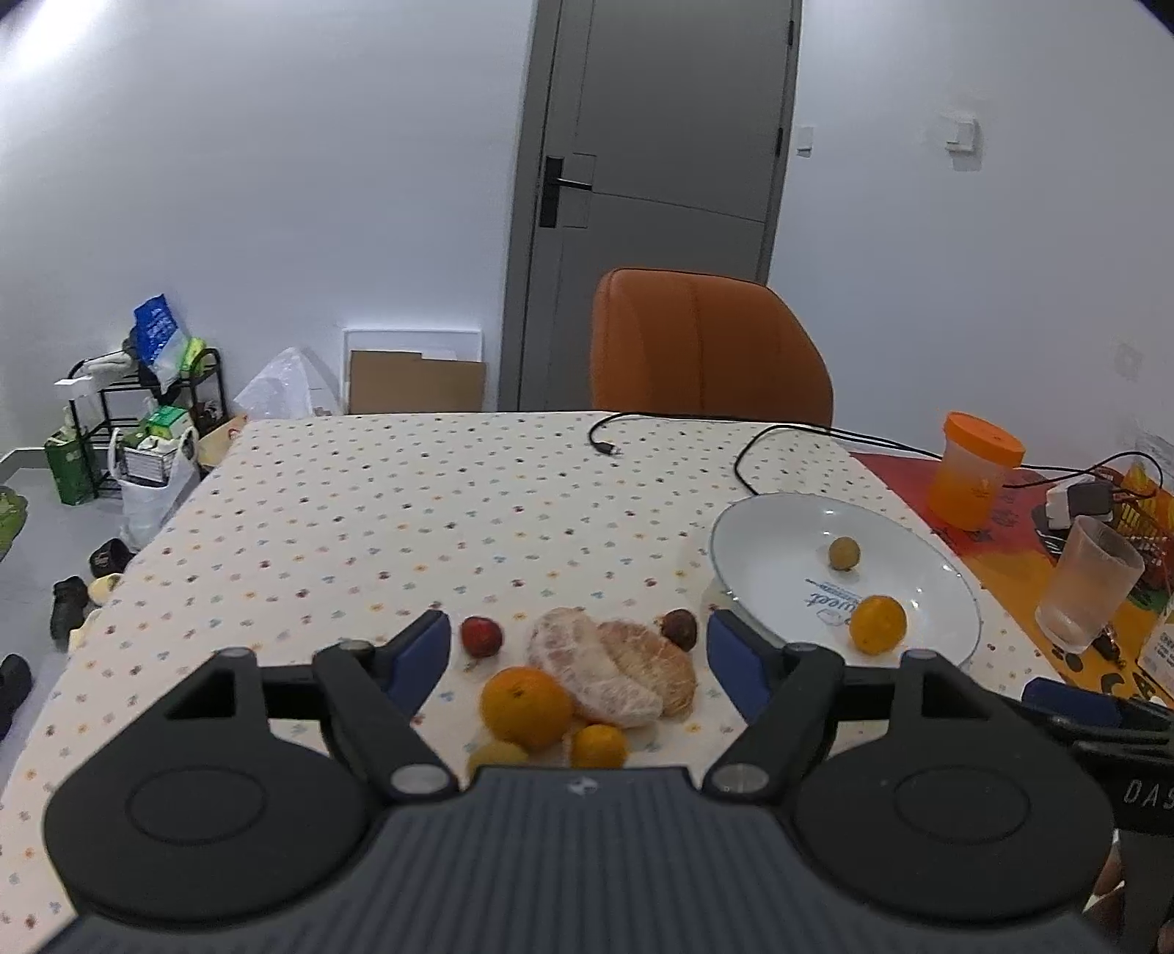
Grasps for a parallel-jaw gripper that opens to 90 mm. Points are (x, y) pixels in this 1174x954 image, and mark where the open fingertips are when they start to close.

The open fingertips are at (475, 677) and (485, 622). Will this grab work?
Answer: Yes

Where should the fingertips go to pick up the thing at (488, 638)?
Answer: [[462, 686], [502, 614]]

